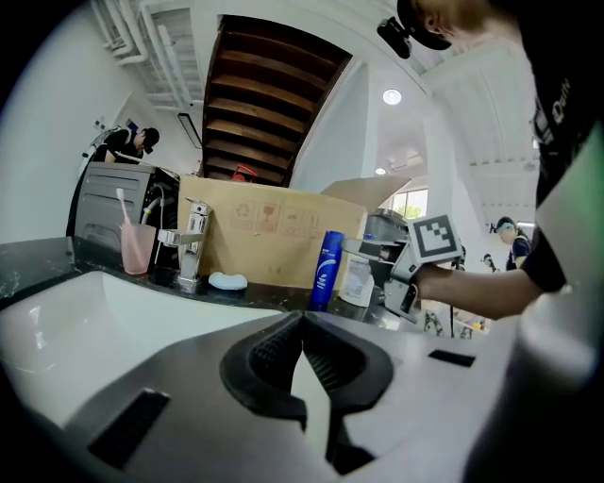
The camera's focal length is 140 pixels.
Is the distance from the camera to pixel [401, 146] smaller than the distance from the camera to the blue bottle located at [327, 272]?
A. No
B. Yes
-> A
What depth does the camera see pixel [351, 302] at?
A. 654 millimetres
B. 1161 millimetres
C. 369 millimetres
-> C
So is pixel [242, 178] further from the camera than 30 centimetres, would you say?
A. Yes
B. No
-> A
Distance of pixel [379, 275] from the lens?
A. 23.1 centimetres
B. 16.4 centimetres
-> A
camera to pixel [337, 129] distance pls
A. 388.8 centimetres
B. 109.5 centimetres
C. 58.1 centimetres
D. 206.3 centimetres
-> B
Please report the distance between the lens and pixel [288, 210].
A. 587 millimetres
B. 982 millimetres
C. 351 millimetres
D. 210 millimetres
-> C
